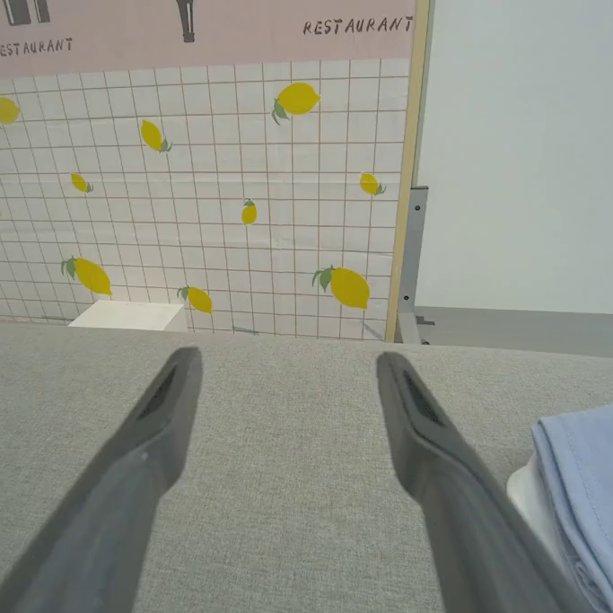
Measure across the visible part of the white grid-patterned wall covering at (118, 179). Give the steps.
Physical size ≈ 48.3 cm
Opposite edges: (118, 72), (118, 299)
Size in pixels = 299 - 72 = 227 px
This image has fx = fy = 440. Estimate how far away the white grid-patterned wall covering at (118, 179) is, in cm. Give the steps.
Distance = focal length * physical size / size in pixels = 440 * 48.3 / 227 = 93.6 cm
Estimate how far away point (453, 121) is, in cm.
89.2
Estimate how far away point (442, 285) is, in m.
1.07
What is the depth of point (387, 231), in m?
0.86
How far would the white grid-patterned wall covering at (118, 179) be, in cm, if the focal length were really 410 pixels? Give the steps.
Distance = focal length * physical size / size in pixels = 410 * 48.3 / 227 = 87.2 cm
